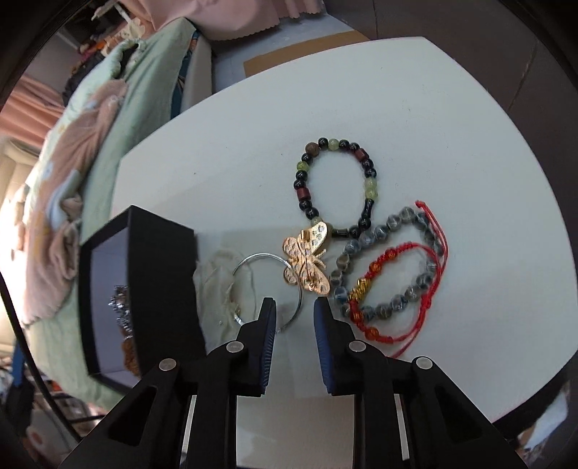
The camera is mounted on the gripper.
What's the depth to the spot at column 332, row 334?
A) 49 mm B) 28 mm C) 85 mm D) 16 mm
C

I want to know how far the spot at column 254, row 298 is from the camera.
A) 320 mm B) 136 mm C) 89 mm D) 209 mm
B

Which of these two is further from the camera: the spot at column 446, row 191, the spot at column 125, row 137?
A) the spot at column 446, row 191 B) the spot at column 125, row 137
B

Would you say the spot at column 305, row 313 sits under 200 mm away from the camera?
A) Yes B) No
A

